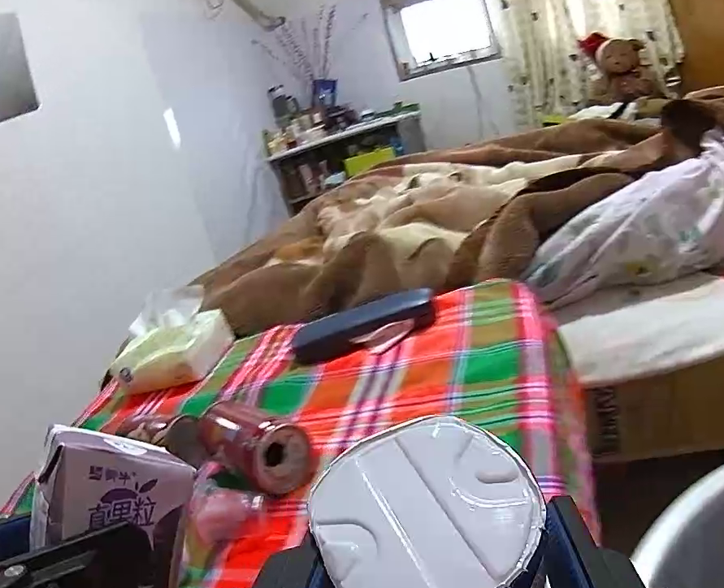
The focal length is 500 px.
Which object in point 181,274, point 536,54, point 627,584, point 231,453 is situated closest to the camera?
point 627,584

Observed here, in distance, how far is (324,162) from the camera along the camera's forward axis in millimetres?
2576

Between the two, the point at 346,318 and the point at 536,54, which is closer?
the point at 346,318

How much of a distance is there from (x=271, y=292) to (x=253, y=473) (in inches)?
17.19

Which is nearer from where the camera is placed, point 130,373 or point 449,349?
point 449,349

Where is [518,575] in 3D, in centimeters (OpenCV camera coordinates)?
(2.4, 4.4, 6.7)

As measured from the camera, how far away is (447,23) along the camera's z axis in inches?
96.37

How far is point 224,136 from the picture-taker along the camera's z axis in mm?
2183

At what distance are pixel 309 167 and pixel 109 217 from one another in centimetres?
123.2

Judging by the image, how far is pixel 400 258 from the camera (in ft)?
2.315

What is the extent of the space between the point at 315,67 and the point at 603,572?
290.1 cm

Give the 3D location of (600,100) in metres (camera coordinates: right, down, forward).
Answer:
(1.143, -1.033, 2.200)

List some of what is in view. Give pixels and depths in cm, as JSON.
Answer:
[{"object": "bin", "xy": [697, 520], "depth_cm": 17.6}, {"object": "white yogurt cup", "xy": [429, 545], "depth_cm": 7.6}]

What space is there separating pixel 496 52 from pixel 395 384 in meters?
2.519

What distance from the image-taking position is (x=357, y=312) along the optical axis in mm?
489

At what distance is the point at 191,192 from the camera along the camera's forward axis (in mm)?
1932

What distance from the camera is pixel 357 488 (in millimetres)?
92

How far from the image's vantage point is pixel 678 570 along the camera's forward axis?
17.1cm
